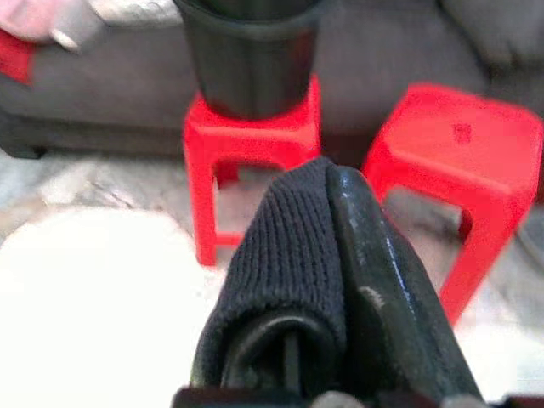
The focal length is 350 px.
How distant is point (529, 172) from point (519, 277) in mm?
492

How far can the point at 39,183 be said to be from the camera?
3.834 ft

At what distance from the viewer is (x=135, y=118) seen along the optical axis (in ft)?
3.181

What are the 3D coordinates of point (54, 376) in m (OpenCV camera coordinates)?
(-0.480, 0.390, 0.759)

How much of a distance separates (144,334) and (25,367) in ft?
0.853

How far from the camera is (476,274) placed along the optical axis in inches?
26.61

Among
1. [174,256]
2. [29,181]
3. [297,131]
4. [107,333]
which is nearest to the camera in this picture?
[297,131]

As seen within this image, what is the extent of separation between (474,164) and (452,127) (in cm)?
9.8

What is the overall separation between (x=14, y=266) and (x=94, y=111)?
1.581 feet

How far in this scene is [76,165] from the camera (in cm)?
122.9

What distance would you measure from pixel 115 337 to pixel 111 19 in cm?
81.6

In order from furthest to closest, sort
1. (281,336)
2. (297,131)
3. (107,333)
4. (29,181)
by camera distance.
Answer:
1. (29,181)
2. (107,333)
3. (297,131)
4. (281,336)

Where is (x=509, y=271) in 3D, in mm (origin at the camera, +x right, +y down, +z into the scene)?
(644, 195, 931)

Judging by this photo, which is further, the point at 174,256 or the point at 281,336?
the point at 174,256

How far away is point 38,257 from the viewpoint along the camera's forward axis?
3.167 feet

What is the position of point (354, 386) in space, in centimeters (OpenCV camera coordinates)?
(1.8, 4.1, 7.5)

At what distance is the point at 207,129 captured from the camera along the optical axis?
25.51 inches

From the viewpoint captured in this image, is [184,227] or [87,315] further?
[184,227]

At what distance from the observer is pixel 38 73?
3.004 ft

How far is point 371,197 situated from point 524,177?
2.049 ft

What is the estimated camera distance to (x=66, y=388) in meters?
0.742

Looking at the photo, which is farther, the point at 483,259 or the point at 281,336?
the point at 483,259

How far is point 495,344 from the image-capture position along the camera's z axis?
2.653 feet
